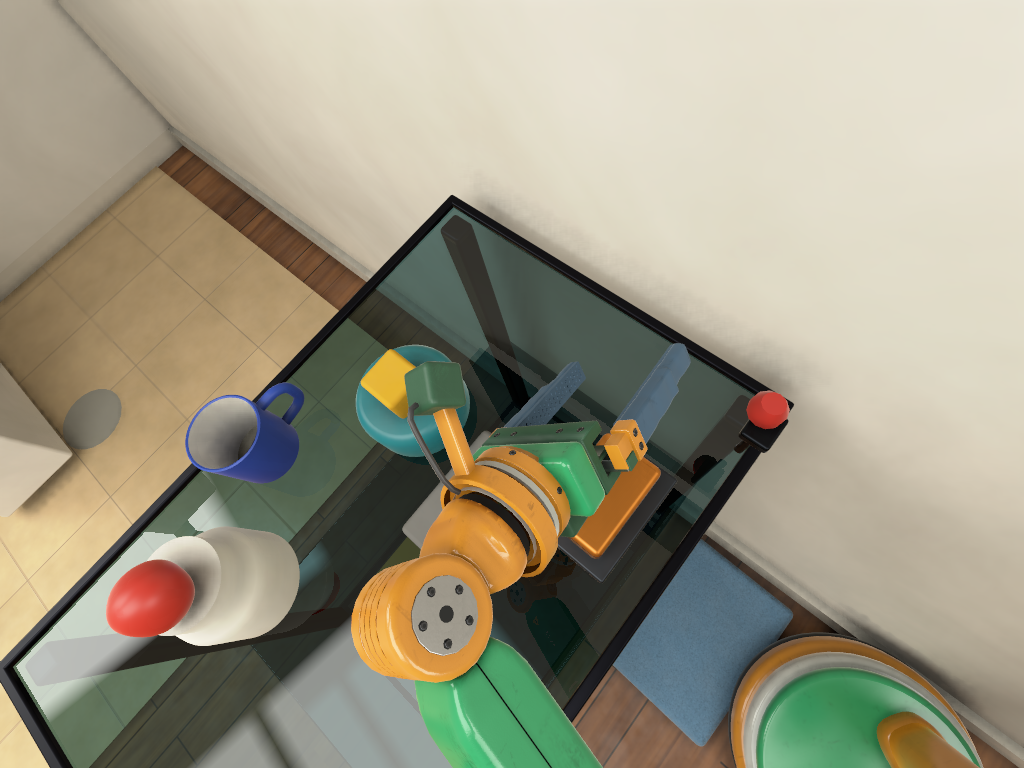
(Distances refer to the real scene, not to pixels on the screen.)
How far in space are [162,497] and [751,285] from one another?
63.0 cm

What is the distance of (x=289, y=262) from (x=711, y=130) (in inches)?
65.66

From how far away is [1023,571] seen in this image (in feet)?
1.695

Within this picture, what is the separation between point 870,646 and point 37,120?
8.882 ft

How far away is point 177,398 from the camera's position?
160.2cm

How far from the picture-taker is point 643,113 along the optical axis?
379 mm

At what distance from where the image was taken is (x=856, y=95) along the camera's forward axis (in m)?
0.273

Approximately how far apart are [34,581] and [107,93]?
5.173 ft

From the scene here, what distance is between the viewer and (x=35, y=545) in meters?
1.492

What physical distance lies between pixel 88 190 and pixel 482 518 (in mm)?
2349

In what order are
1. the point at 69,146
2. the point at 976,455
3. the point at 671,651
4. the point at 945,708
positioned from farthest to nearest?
the point at 69,146
the point at 671,651
the point at 945,708
the point at 976,455

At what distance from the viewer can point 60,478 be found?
1559 millimetres

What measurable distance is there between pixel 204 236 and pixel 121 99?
1.764 feet

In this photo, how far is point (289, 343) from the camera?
63.61 inches

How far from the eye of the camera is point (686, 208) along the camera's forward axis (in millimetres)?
428

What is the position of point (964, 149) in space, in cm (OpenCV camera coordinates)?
(22.9, -11.9, 25.9)

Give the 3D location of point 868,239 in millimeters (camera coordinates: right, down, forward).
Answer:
(234, -95, 336)

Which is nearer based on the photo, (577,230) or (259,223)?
(577,230)

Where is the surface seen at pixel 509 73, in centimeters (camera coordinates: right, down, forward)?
(-0.2, -26.8, 44.2)

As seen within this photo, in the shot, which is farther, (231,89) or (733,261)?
(231,89)

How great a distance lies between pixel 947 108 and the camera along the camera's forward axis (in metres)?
0.250

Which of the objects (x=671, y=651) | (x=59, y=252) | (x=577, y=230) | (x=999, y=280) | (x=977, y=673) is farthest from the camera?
(x=59, y=252)

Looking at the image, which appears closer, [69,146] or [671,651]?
[671,651]
